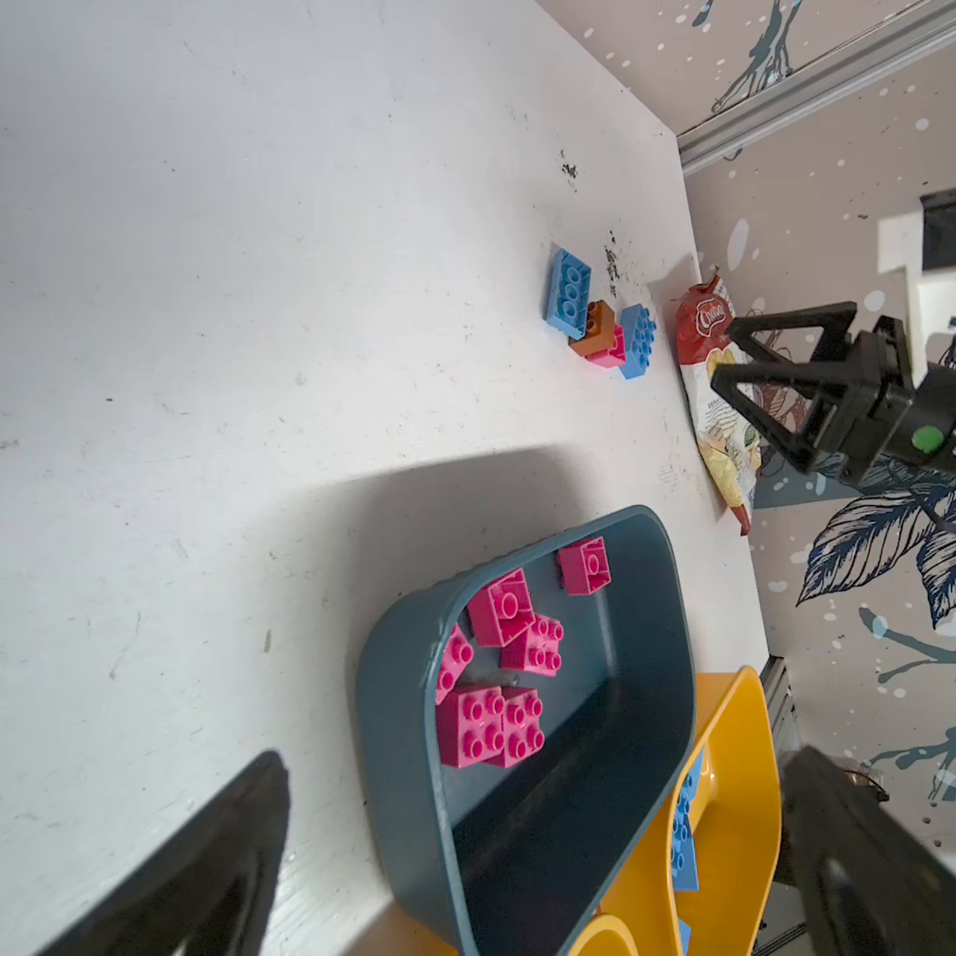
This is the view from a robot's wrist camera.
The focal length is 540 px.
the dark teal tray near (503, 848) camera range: 29.2 centimetres.
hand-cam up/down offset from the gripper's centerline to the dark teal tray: Down 21.7 centimetres.
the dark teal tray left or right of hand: Left.
